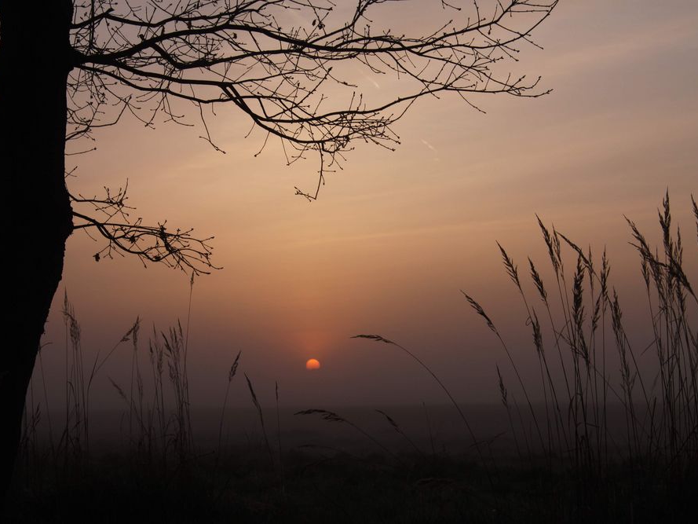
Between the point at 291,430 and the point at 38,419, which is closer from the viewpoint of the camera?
the point at 38,419

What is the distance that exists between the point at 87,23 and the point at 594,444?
411 cm

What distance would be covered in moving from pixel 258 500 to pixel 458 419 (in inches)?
1112

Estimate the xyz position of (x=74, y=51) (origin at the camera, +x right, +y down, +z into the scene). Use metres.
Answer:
(-1.60, -1.23, 3.76)

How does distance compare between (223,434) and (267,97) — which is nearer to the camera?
(267,97)

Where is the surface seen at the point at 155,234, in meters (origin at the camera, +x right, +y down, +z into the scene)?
(-1.29, -0.18, 4.29)

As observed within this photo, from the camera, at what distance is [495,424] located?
24.5 metres

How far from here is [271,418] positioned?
49.2 meters

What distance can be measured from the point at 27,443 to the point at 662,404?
480 cm

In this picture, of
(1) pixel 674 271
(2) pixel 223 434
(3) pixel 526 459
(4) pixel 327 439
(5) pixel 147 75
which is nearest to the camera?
(1) pixel 674 271

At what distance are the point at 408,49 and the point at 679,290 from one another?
2218 mm

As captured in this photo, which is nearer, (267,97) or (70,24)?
(70,24)

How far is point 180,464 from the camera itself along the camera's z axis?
4446 millimetres

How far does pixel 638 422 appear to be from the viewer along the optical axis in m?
3.91

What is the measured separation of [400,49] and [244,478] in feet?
17.2

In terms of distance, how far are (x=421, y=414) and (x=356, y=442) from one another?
77.8ft

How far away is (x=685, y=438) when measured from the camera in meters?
3.62

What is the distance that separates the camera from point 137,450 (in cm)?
500

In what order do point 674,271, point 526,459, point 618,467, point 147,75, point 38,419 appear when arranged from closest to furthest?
1. point 674,271
2. point 147,75
3. point 38,419
4. point 618,467
5. point 526,459

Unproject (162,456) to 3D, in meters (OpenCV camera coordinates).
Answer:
(-1.42, 1.47, 4.89)

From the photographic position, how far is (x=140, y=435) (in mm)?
5279

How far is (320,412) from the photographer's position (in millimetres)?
3499

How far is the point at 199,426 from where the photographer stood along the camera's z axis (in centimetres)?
3407
